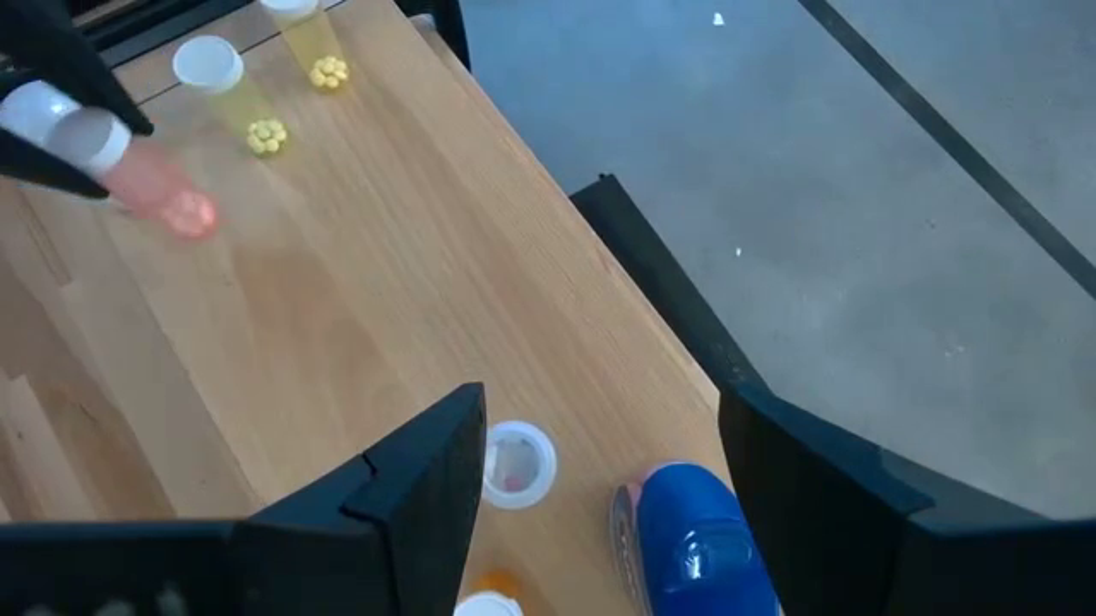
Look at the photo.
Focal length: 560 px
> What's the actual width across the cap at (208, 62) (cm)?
The cap at (208, 62) is approximately 2.8 cm in width.
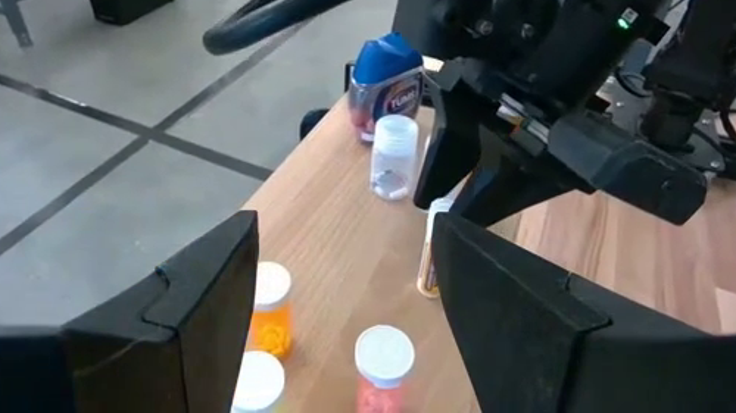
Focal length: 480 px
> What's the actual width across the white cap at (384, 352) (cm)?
The white cap at (384, 352) is approximately 2.5 cm in width.
